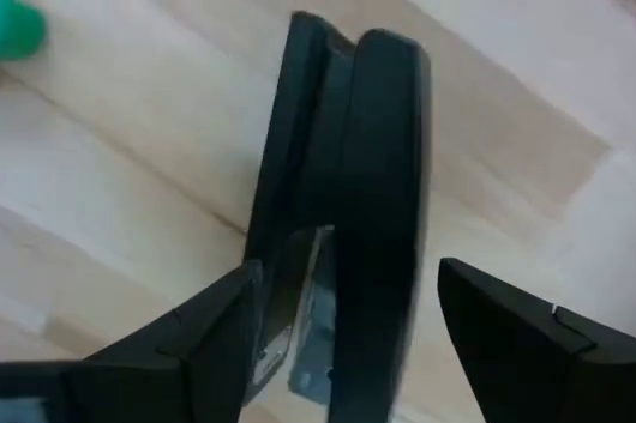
L/R offset to the black stapler at (355, 180) from the tips? Tell me briefly. -> That's 0.3 cm to the left.
What is the depth value of the black stapler at (355, 180)? Tell me briefly. -> It's about 9.3 cm away.
